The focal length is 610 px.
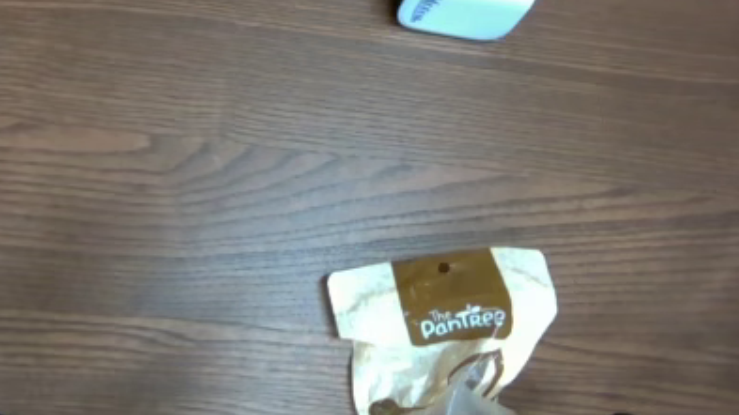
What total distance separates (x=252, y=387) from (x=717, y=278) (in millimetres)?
379

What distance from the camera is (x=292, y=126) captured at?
43.6cm

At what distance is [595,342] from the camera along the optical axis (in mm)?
477

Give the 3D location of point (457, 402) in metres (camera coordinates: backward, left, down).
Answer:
(-0.429, -0.060, 0.136)

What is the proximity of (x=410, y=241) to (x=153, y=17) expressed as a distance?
0.797 ft

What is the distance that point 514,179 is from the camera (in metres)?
0.481

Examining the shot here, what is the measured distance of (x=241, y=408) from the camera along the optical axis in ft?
1.290

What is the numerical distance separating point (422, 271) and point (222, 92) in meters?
0.186

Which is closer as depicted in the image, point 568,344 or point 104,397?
point 104,397

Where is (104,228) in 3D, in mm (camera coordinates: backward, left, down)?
(-386, 175, 14)

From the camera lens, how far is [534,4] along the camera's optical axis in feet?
1.684

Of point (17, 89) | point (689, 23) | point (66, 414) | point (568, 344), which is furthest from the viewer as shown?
point (689, 23)

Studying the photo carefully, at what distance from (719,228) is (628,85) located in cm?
13.7

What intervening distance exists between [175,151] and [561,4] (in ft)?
1.091

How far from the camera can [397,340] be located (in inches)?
16.02

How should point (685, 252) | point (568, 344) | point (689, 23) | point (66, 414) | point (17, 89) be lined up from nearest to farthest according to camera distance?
point (66, 414), point (17, 89), point (568, 344), point (685, 252), point (689, 23)

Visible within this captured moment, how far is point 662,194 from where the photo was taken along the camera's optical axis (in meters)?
0.518

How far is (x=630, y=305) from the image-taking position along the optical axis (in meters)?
0.492

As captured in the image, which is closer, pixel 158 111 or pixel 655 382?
pixel 158 111

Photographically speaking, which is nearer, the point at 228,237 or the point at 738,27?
the point at 228,237

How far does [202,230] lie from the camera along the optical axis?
1.328 ft

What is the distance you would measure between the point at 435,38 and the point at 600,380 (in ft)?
0.940

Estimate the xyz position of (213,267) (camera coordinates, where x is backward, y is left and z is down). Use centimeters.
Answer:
(-40.3, 10.6, 4.1)
